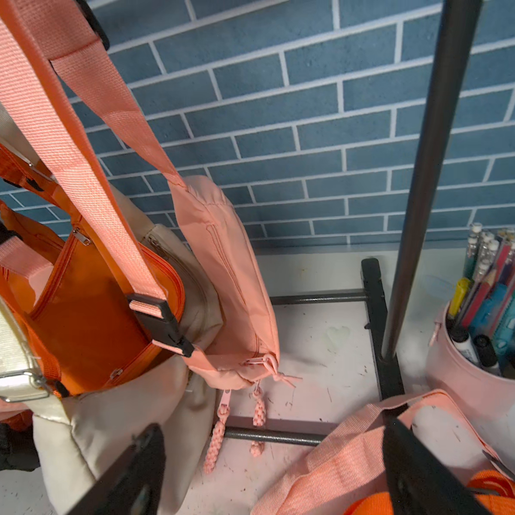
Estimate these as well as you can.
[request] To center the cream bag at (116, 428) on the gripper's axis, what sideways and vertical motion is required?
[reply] 117 millimetres to the left, 117 millimetres down.
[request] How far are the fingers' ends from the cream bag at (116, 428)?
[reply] Approximately 186 millimetres.
